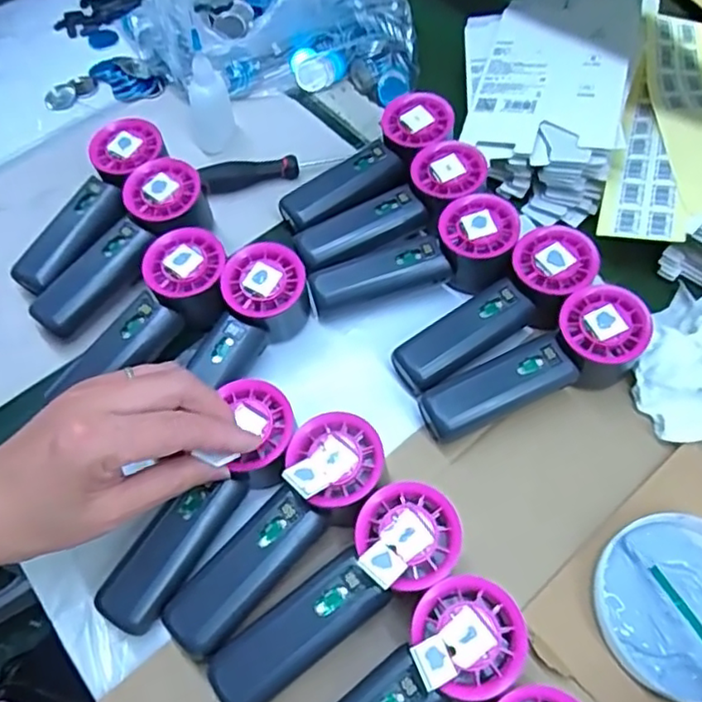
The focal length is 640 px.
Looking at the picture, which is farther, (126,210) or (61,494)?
(126,210)

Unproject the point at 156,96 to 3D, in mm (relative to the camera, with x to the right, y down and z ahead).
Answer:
(-184, -241, 602)

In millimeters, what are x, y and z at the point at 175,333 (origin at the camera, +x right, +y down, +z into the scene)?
(-125, -13, 455)

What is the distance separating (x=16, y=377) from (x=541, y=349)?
1.204ft

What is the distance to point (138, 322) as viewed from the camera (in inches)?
17.18

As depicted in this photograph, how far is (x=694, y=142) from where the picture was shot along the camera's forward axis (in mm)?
524

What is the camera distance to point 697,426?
0.422 meters

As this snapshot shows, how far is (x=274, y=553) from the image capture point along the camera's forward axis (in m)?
0.360

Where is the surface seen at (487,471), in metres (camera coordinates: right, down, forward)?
(0.090, 0.080, 0.420)

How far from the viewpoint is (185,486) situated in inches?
13.81

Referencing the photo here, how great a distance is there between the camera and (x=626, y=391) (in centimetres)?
44.2

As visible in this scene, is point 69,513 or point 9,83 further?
point 9,83

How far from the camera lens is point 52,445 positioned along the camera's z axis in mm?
294

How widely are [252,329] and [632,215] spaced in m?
0.302

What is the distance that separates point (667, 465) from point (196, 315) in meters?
0.333

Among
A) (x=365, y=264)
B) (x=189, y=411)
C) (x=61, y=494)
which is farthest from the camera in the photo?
(x=365, y=264)

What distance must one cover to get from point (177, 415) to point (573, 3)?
21.53 inches

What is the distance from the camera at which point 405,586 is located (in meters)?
0.334

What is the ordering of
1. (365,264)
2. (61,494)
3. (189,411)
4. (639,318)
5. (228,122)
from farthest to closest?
(228,122)
(365,264)
(639,318)
(189,411)
(61,494)

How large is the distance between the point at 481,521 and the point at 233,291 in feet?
0.730

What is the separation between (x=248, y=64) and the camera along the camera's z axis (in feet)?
1.918

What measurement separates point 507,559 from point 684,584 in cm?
10.4

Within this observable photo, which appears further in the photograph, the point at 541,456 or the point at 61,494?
the point at 541,456
